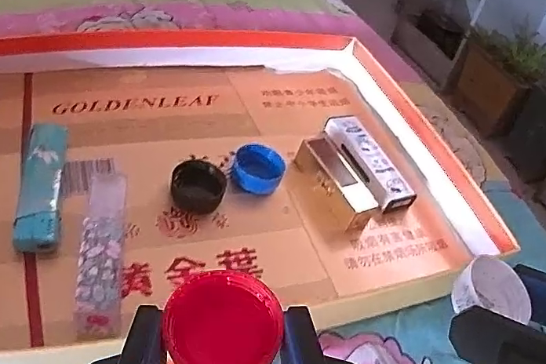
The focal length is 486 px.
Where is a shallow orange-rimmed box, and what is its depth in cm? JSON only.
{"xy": [158, 42], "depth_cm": 33.9}
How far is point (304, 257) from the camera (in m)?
0.257
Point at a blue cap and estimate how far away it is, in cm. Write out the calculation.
Position in the image: (257, 170)
Edges: (231, 159), (282, 180)
Size in pixels = √((282 − 231)² + (180 − 159)²) = 55 px
Real size ≈ 3.2 cm
Depth = focal length × real size ÷ size in pixels = 486 × 3.2 ÷ 55 = 28.3 cm
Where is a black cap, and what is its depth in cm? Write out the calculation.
Position in the image: (199, 183)
Edges: (170, 179), (224, 196)
Size in pixels = √((224 − 170)² + (196 − 179)²) = 57 px
Real size ≈ 3.1 cm
Depth = focal length × real size ÷ size in pixels = 486 × 3.1 ÷ 57 = 26.4 cm
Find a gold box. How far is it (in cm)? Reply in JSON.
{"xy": [330, 180], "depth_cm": 27.9}
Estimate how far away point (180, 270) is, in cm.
23.7
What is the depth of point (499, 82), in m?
1.266
